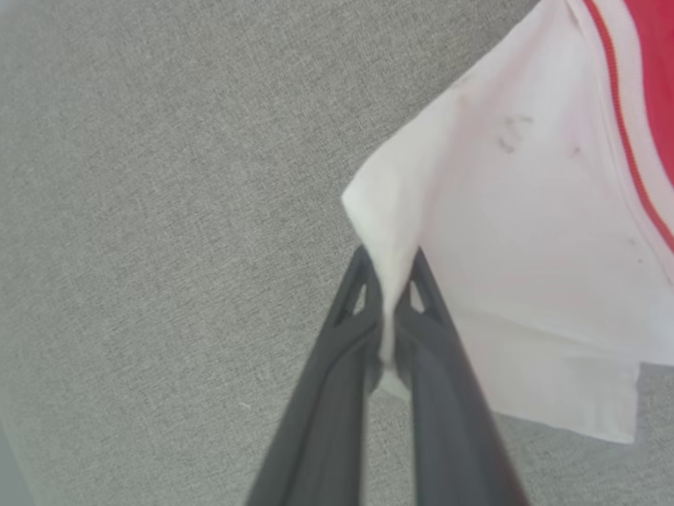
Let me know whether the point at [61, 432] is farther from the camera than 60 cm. No.
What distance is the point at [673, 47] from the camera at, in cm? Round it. 14 cm.
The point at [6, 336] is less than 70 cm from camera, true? Yes.
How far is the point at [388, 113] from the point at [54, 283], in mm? 210 mm.
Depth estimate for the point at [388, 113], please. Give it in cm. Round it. 19 cm.
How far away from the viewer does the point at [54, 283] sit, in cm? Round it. 27 cm.
